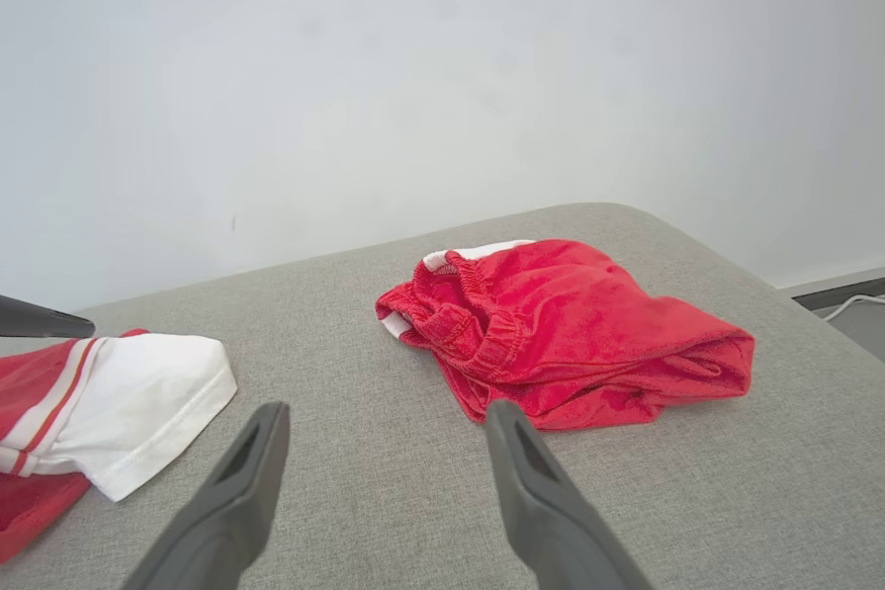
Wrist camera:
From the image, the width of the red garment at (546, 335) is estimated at 18.3 cm.
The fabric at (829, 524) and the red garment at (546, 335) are 15.1 cm apart.
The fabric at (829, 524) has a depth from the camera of 21.3 cm.
